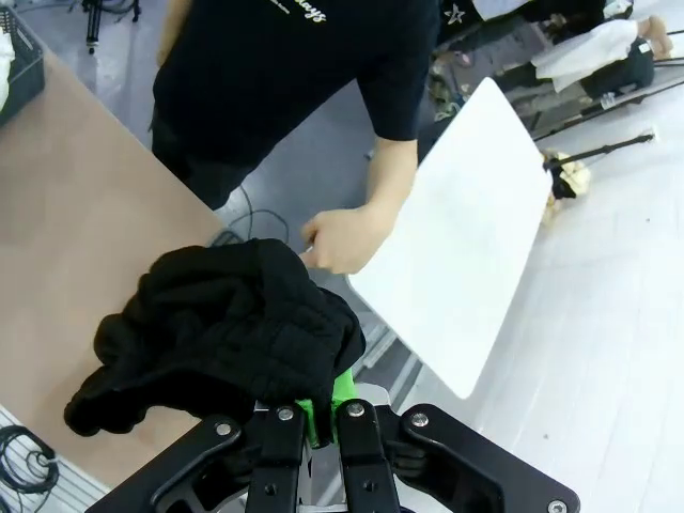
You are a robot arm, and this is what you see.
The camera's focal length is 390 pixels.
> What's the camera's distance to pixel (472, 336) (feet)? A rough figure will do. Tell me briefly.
That's 4 feet.
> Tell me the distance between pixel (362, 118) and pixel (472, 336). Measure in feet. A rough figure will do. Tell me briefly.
That's roughly 5 feet.
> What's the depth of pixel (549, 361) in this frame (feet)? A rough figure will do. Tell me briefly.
Looks like 5 feet.
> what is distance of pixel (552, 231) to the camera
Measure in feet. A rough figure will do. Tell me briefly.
About 7 feet.
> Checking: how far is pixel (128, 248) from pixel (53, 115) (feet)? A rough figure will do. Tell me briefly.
About 1 foot.
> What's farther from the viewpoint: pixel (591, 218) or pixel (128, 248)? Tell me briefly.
Pixel (591, 218) sits farther back.
